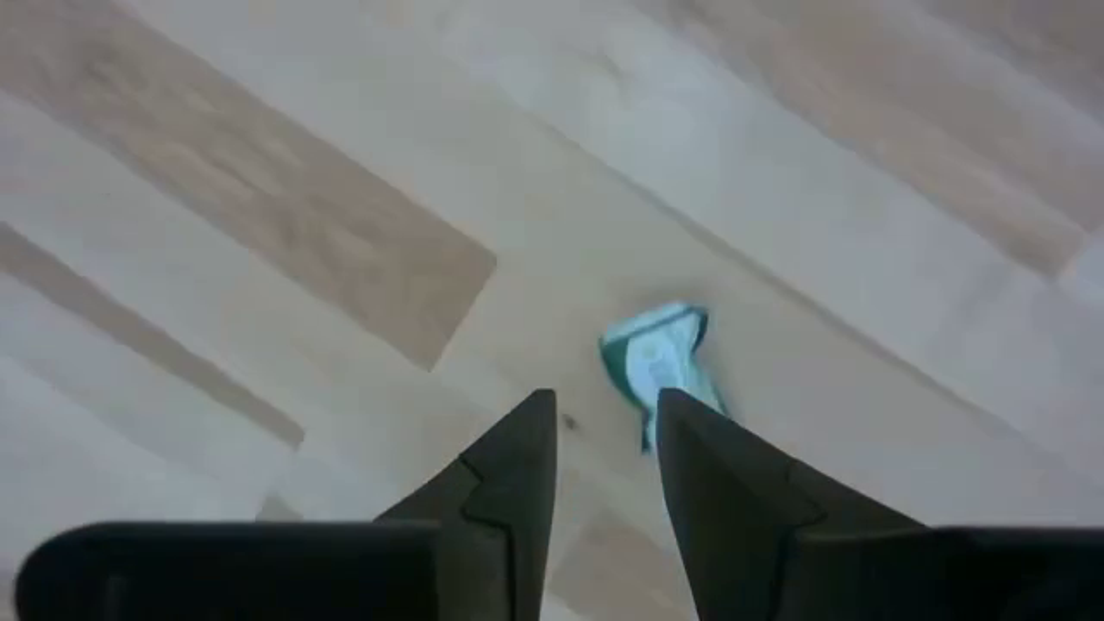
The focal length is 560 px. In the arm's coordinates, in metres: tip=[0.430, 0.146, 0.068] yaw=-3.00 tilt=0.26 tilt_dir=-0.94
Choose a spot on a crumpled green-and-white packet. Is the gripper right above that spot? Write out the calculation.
Crumpled green-and-white packet: pixel (658, 366)
Spot straight below the gripper: (615, 345)
Offset right in the picture ≈ 0.013 m
Offset up in the picture ≈ -0.006 m
Picture right, in the arm's axes = (cos(yaw), sin(yaw)) = (cos(-3.00), sin(-3.00)) = (-0.990, -0.141)
Picture up, in the arm's axes = (-sin(yaw), cos(yaw)) = (0.141, -0.990)
Move = offset right × picture right + offset up × picture up = 0.013 × (-0.990, -0.141) + (-0.006) × (0.141, -0.990) = (-0.014, 0.004) m
Goal = tip + move = (0.430, 0.146) + (-0.014, 0.004) = (0.416, 0.150) m
Length of the move = √((-0.014)² + 0.004²) = 0.015 m
Lined up (within 0.02 m)? 0.015 < 0.02, so yes
